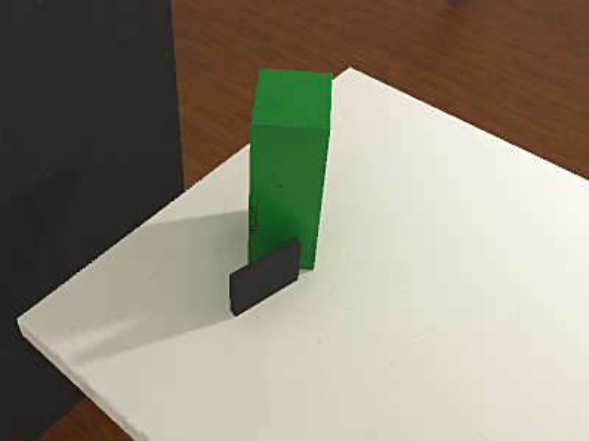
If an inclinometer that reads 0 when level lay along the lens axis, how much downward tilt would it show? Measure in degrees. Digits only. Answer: 48
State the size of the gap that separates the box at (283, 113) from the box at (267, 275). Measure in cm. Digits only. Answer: 0.6
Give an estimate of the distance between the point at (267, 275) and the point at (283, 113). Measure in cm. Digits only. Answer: 15.7
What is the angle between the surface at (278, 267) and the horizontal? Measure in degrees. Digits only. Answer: 90
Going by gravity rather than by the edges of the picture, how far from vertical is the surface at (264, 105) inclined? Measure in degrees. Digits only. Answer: 90
